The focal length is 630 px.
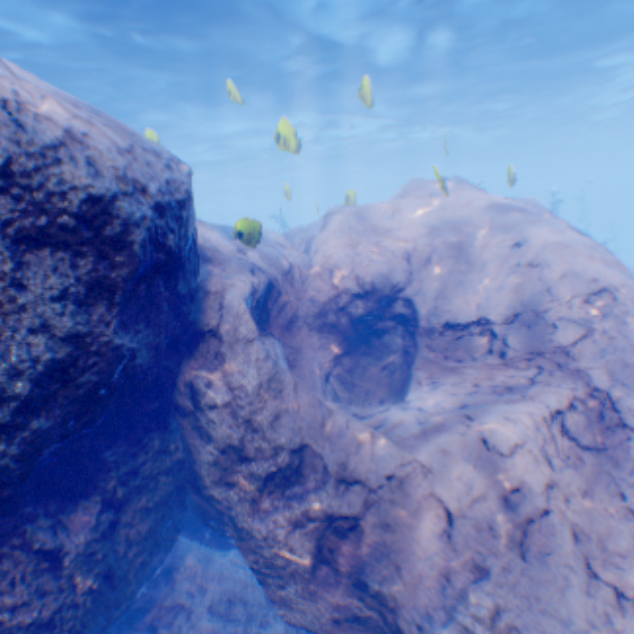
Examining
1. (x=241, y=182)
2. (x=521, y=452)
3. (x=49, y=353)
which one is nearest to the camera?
(x=49, y=353)

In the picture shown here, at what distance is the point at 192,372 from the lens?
6.45 meters

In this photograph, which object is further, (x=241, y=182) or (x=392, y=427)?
(x=241, y=182)

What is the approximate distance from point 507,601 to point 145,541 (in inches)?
148

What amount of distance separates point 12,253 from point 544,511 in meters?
5.30

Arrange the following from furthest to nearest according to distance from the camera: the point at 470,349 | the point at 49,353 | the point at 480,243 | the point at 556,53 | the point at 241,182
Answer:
the point at 241,182 > the point at 556,53 > the point at 480,243 > the point at 470,349 > the point at 49,353

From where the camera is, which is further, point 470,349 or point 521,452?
point 470,349

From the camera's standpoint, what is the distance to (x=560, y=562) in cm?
610

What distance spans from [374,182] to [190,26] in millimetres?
48197

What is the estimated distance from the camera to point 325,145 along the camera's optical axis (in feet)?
131

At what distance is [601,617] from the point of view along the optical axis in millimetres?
5925

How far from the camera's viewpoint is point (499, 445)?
6.48m

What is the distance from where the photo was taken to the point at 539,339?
7.77 m

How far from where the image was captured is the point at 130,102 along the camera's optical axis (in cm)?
2487

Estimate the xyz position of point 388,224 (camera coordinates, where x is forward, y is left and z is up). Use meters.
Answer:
(9.13, -0.97, 1.32)

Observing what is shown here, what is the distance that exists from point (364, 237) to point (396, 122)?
2811 cm

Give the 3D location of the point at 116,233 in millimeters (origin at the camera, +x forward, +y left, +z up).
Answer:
(4462, 1483, 607)

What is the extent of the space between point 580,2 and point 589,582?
1911cm

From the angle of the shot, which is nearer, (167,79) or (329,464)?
(329,464)

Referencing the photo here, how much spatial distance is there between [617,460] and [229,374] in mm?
4147

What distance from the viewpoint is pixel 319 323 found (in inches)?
335

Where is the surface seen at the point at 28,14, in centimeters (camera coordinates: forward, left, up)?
(1559, 750, 780)

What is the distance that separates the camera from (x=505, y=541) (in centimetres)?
616
